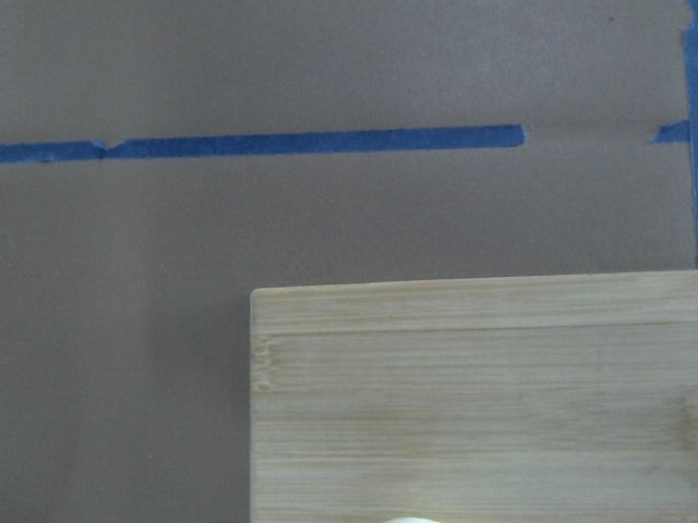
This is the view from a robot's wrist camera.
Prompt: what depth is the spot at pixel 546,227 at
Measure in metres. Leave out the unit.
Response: 0.215

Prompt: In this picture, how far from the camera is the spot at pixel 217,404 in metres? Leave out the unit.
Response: 0.225

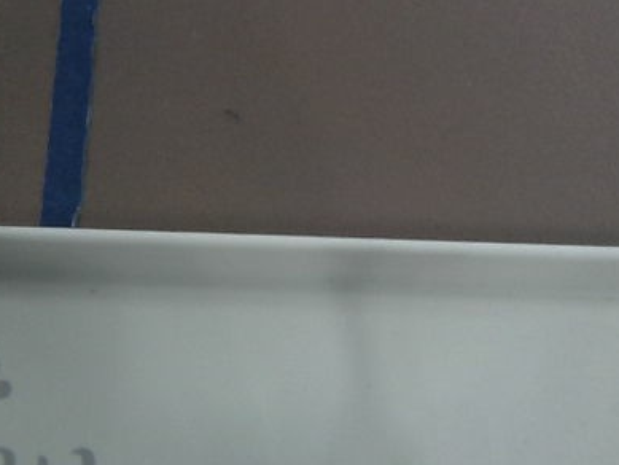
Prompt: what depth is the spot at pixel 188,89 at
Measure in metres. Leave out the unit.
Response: 0.191

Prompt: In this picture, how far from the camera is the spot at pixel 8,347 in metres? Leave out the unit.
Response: 0.175

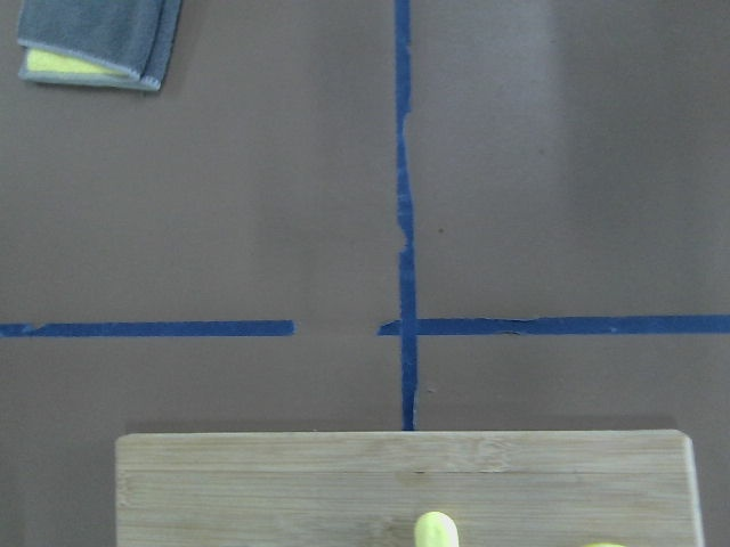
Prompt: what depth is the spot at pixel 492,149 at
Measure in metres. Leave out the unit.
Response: 0.314

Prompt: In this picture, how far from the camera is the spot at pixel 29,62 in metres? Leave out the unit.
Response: 0.385

